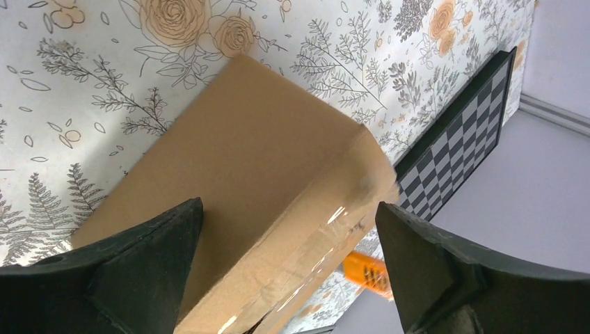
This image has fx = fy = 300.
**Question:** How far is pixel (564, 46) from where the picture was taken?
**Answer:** 0.516 m

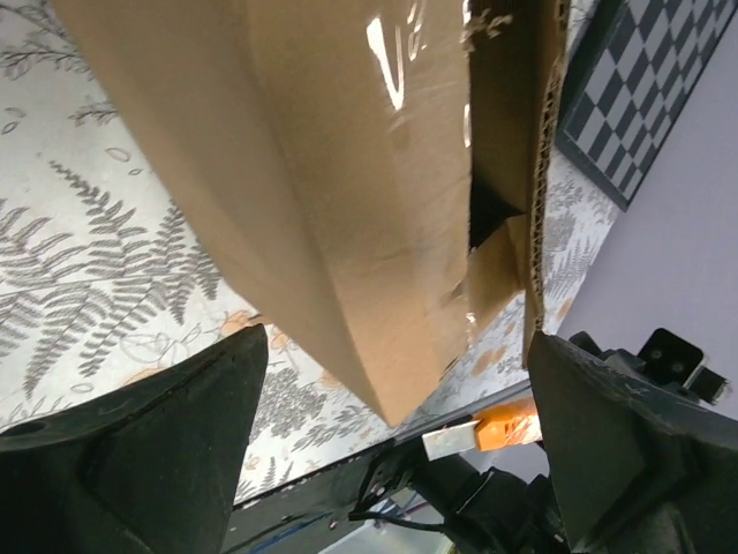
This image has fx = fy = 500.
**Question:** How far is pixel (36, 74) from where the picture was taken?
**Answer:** 0.168 m

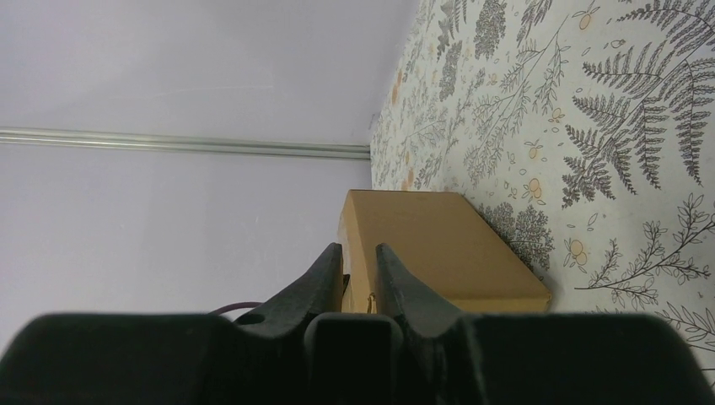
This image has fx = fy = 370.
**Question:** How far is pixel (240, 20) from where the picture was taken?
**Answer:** 0.605 m

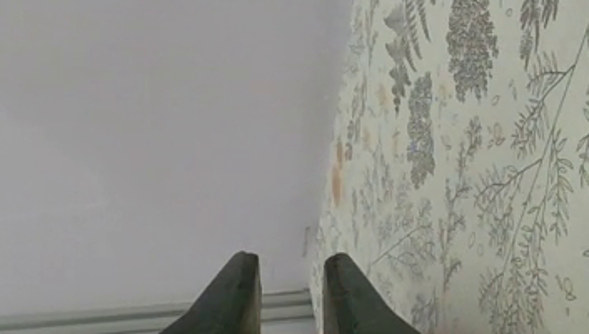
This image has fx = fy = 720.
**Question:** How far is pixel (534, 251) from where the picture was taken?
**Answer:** 0.295 m

